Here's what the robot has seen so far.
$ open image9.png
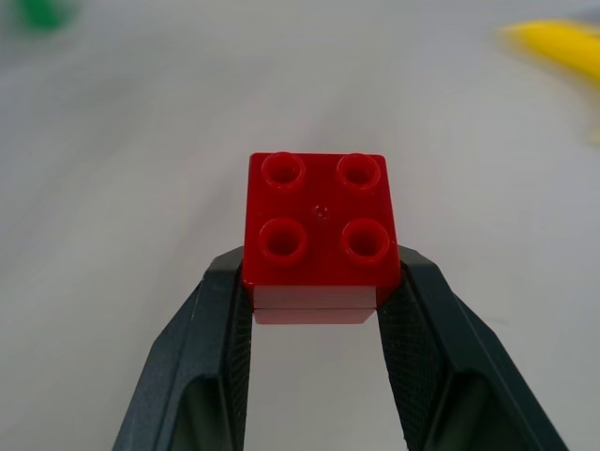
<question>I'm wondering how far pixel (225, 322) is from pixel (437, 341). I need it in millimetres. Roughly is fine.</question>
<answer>36 millimetres</answer>
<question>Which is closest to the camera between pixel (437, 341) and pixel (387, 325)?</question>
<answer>pixel (437, 341)</answer>
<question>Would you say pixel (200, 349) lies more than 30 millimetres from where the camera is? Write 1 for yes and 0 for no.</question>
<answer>1</answer>
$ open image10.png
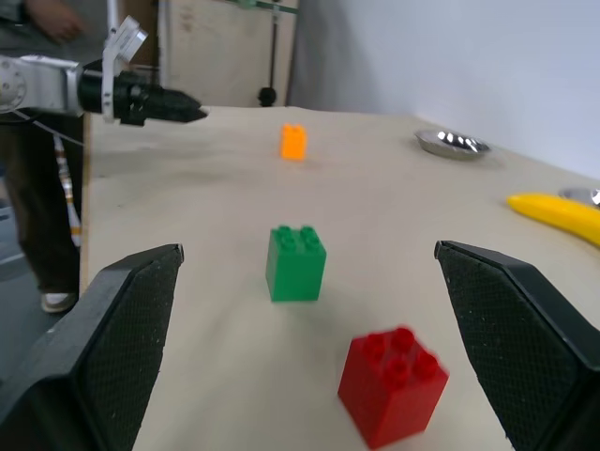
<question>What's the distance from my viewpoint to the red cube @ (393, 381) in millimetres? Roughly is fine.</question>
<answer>150 millimetres</answer>
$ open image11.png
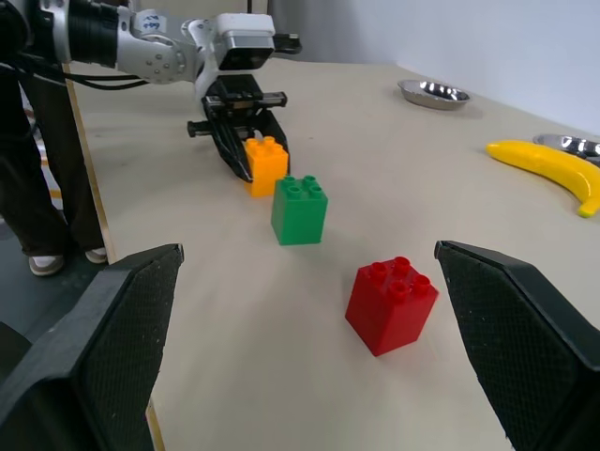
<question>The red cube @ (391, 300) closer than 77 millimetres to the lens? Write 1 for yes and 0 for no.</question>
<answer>0</answer>
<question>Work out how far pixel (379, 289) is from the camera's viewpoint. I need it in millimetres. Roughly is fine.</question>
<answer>190 millimetres</answer>
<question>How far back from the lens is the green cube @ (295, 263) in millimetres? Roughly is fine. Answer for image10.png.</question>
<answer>235 millimetres</answer>
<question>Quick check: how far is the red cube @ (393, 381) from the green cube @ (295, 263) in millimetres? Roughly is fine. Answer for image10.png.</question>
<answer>102 millimetres</answer>
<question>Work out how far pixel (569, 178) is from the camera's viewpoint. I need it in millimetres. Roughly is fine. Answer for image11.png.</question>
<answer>427 millimetres</answer>
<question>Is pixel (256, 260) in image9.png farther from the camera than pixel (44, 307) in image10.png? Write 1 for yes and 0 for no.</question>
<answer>0</answer>
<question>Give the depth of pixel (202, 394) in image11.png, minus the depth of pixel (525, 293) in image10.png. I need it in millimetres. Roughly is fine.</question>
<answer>100 millimetres</answer>
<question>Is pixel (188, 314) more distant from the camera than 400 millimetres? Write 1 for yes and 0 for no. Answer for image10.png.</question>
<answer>0</answer>
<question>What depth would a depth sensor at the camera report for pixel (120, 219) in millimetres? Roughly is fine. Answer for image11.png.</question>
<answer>273 millimetres</answer>
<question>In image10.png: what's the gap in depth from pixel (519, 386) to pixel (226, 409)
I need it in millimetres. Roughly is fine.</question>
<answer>101 millimetres</answer>
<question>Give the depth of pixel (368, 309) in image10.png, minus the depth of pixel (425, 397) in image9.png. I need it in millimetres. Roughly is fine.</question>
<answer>186 millimetres</answer>
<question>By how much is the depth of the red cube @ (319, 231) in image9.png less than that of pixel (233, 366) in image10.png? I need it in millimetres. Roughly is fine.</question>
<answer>115 millimetres</answer>
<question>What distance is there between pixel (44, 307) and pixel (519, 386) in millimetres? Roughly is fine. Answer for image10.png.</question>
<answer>1381 millimetres</answer>
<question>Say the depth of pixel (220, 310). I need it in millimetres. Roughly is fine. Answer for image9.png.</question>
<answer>66 millimetres</answer>
